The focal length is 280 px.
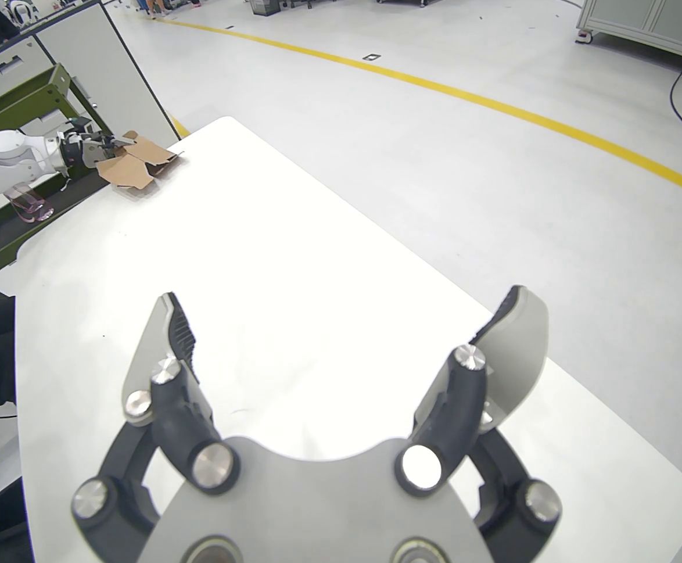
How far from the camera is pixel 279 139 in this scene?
5.543 feet

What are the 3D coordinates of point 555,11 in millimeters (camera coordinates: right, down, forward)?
(2105, -2619, 2330)

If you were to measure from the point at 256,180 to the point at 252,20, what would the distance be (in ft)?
13.368

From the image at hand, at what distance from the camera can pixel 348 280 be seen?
379 mm

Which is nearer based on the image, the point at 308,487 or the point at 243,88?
the point at 308,487

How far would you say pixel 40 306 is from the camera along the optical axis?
17.26 inches

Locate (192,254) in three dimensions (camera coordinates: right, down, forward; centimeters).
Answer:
(-24.7, -4.8, 44.5)

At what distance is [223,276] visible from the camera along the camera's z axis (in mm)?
415

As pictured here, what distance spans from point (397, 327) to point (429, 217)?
100.2 cm

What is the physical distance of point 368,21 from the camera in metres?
2.636

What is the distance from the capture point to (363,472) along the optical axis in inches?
2.30

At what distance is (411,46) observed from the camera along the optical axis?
2.180 metres

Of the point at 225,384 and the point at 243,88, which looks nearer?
the point at 225,384

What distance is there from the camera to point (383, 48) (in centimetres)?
221.7

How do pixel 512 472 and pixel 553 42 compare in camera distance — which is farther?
pixel 553 42

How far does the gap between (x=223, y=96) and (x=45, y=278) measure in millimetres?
2271

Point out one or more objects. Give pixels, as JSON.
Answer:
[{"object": "dark green cart", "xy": [20, 104]}]

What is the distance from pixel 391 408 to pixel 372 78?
234.6cm
